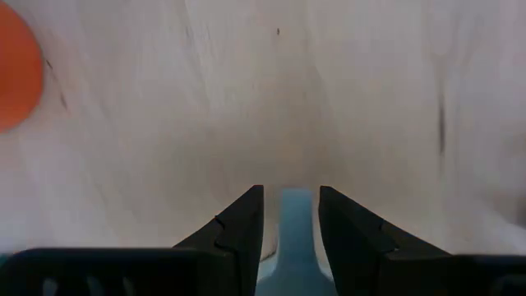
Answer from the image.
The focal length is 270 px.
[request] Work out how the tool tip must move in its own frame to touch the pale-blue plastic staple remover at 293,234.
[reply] 0.3 cm right / 2.4 cm down / 0.6 cm forward
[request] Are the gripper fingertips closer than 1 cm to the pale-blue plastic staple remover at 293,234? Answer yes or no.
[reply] No
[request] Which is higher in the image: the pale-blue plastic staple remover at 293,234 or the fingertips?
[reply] The fingertips
